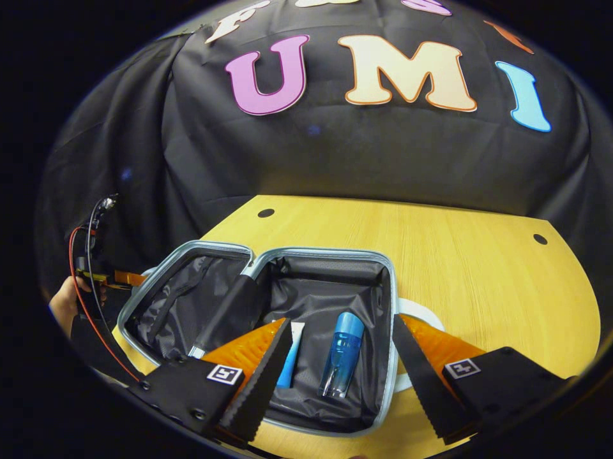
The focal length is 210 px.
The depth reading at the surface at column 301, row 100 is 19in.
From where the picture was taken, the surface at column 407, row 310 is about 9in away.
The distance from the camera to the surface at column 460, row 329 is 9in.
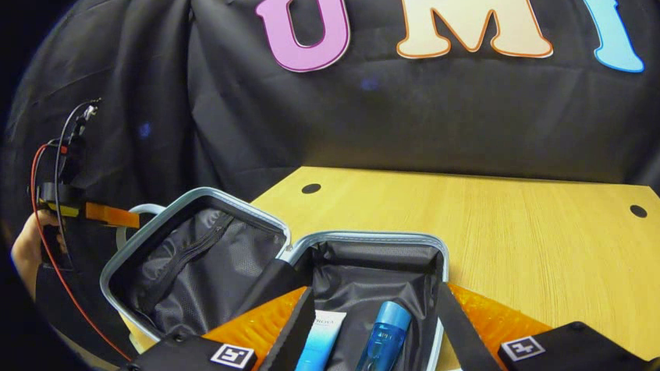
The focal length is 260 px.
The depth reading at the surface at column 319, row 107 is 26in.
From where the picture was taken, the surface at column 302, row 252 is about 15in away.
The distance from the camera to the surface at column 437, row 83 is 19in.
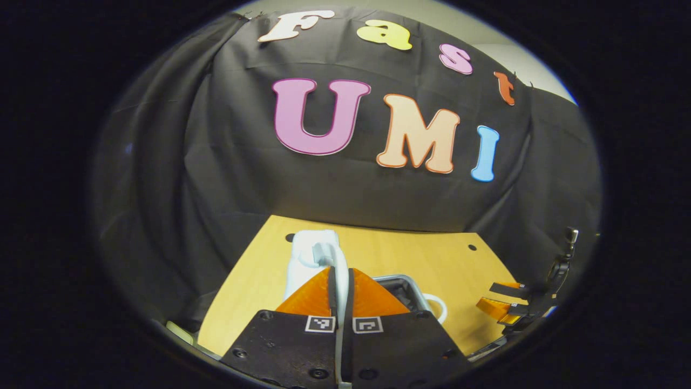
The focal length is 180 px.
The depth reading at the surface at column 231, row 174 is 23in.
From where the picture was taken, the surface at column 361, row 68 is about 16in away.
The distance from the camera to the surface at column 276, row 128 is 20in.
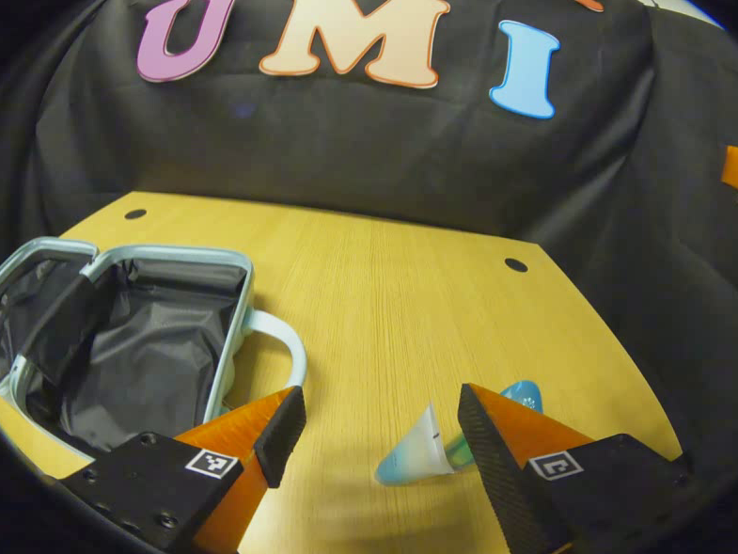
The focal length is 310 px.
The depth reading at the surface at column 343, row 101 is 18in.
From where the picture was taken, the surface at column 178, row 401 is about 9in away.
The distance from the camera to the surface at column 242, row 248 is 18in.
